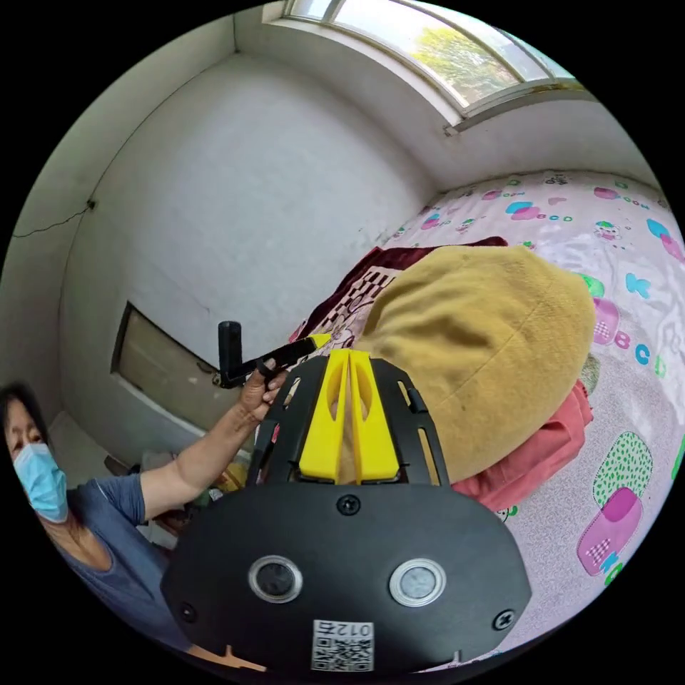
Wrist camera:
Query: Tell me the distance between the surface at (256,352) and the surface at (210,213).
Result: Just about 1.39 m.
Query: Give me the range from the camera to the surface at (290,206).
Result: Roughly 1.47 m from the viewpoint.
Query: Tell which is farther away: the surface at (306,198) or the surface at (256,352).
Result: The surface at (256,352), I'd say.
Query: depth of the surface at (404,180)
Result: It's about 1.58 m away.
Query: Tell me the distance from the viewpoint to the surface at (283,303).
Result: It's roughly 1.78 m from the lens.
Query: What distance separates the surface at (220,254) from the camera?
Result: About 1.47 m.
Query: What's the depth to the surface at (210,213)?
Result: 1.31 m or so.
